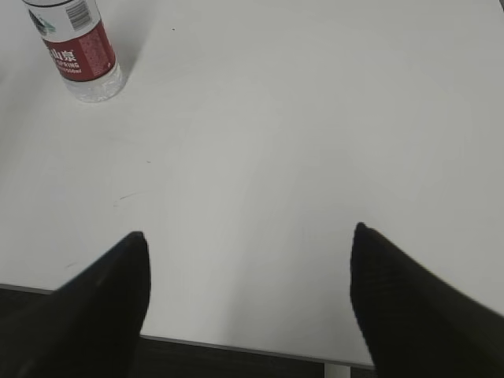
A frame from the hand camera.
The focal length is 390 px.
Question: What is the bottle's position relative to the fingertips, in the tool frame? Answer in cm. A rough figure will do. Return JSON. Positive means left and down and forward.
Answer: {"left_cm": 16, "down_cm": -5, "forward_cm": 29}

